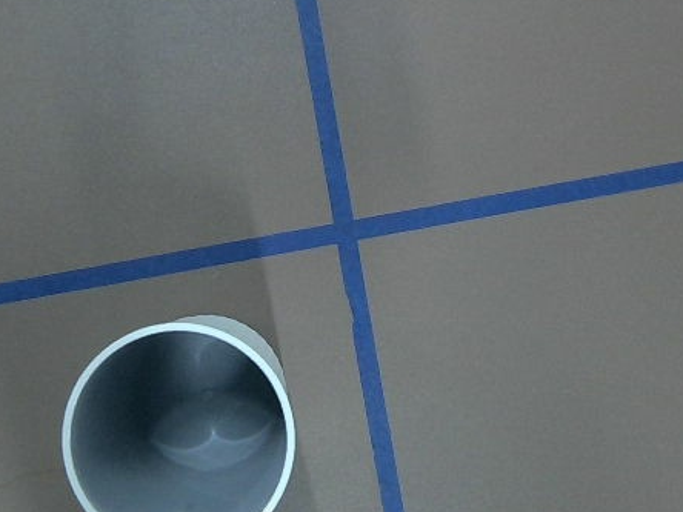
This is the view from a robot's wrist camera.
Input: Find the distance between the spot at pixel x=643, y=182 and the camera. Tell me briefly.
Output: 36.8 cm, roughly.
Input: From this vantage point, how far off is the spot at pixel x=91, y=25? Tell me briefly.
Output: The depth is 34.6 cm.
Input: depth of the spot at pixel x=402, y=163
Tell me briefly.
Output: Roughly 35.8 cm.
